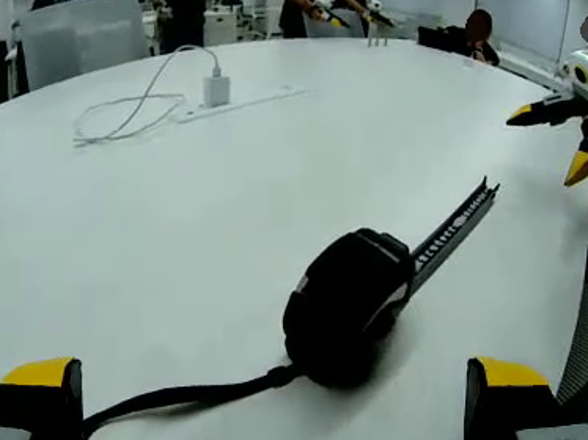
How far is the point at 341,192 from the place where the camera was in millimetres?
359

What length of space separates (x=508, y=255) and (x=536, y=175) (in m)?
0.271

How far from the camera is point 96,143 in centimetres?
42.0

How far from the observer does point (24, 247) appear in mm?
249

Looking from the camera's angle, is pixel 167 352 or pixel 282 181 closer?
pixel 167 352

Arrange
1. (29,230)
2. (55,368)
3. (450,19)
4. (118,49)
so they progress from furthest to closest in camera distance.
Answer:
(450,19) > (118,49) > (29,230) > (55,368)

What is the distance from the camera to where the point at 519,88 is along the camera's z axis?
3.657 ft

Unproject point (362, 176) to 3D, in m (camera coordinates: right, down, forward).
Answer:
(0.081, -0.051, 0.388)

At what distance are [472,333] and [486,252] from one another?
4.28 inches

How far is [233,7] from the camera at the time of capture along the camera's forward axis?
4.423 m

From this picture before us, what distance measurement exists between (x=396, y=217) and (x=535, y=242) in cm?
17.8

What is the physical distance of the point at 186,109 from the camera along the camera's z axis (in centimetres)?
52.9

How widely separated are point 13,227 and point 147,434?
27.8 cm

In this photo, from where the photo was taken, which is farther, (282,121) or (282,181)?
(282,121)

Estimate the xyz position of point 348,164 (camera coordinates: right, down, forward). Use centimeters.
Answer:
(6.8, -7.0, 40.9)

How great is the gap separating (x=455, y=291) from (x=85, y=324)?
11.66 inches

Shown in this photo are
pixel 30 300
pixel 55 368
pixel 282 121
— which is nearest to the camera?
pixel 55 368

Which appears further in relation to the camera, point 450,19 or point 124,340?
point 450,19

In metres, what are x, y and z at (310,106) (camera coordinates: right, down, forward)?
(0.030, -0.205, 0.574)

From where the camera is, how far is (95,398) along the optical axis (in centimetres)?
16.1

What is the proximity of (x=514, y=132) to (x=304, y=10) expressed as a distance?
110.3 centimetres

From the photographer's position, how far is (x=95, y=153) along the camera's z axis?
400mm

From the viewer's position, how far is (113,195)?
326 millimetres
